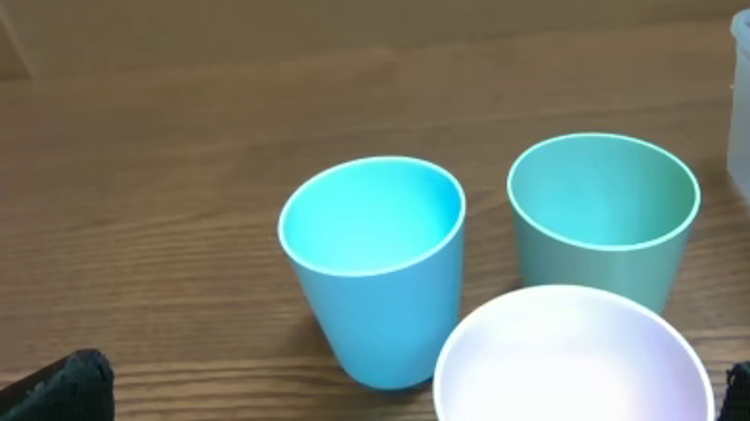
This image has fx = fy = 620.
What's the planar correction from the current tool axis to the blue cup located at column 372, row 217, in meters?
0.024 m left, then 0.078 m down
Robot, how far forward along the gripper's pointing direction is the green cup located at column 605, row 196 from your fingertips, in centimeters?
18.6 cm
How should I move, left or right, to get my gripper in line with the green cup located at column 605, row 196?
right
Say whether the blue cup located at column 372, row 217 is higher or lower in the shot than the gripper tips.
higher
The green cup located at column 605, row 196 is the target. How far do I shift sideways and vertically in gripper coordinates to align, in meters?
0.086 m right, then 0.071 m down
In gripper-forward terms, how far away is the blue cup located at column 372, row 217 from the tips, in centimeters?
17.9 cm
